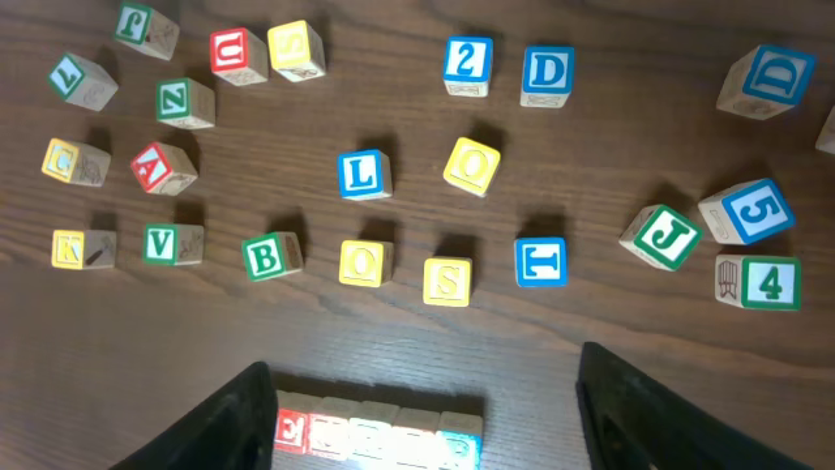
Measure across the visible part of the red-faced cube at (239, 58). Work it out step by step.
Physical size ≈ 4.2 cm
Edges: (239, 28), (239, 85)
Size in the image = 85 − 28 = 57 px
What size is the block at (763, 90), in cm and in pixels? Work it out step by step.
Physical size ≈ 4.2 cm
Edges: (756, 118), (776, 47)
Size in the image = √((776 − 756)² + (118 − 47)²) = 74 px
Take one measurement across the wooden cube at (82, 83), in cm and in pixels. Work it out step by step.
Physical size ≈ 4.0 cm
Edges: (68, 102), (97, 64)
Size in the image = √((97 − 68)² + (102 − 64)²) = 48 px
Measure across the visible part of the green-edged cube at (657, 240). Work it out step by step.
Physical size ≈ 3.4 cm
Edges: (644, 261), (677, 213)
Size in the image = √((677 − 644)² + (261 − 213)²) = 58 px
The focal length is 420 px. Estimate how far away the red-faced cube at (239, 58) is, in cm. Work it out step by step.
Distance from the camera = focal length × physical size / size in the image = 420 × 4.2 / 57 = 30.9 cm
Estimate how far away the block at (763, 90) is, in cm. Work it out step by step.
Distance from the camera = focal length × physical size / size in the image = 420 × 4.2 / 74 = 23.8 cm
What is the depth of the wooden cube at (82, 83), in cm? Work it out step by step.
Distance from the camera = focal length × physical size / size in the image = 420 × 4.0 / 48 = 35.0 cm
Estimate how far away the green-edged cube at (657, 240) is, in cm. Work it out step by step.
Distance from the camera = focal length × physical size / size in the image = 420 × 3.4 / 58 = 24.6 cm
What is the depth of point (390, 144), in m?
0.317
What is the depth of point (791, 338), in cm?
26.6
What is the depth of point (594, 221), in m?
0.289
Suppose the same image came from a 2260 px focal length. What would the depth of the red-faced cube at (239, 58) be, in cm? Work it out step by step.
Distance from the camera = focal length × physical size / size in the image = 2260 × 4.2 / 57 = 166.5 cm
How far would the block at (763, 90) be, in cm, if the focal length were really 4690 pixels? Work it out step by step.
Distance from the camera = focal length × physical size / size in the image = 4690 × 4.2 / 74 = 266.2 cm
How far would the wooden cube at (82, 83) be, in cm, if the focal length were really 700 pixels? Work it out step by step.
Distance from the camera = focal length × physical size / size in the image = 700 × 4.0 / 48 = 58.3 cm
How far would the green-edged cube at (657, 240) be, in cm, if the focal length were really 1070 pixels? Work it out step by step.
Distance from the camera = focal length × physical size / size in the image = 1070 × 3.4 / 58 = 62.7 cm
